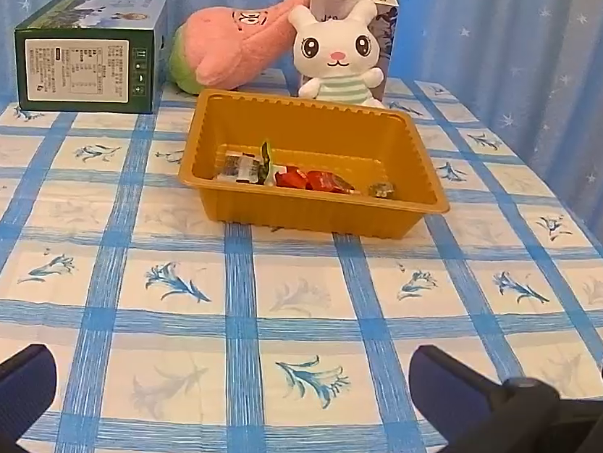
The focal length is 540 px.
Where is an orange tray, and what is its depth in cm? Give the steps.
Position in the image: (306, 214)
Edges: (184, 150), (439, 181)
Size in the image = √((439 - 184)² + (181 - 150)²) = 257 px
Physical size ≈ 28.1 cm
Distance = focal length · physical size / size in the image = 540 · 28.1 / 257 = 59.0 cm
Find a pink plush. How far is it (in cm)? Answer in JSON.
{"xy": [241, 47], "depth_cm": 80.4}
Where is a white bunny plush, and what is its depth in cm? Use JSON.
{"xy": [339, 58], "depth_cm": 73.4}
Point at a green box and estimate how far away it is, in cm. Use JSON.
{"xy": [89, 65], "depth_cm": 73.7}
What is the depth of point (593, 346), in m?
0.451
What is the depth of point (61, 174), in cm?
63.0
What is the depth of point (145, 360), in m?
0.421
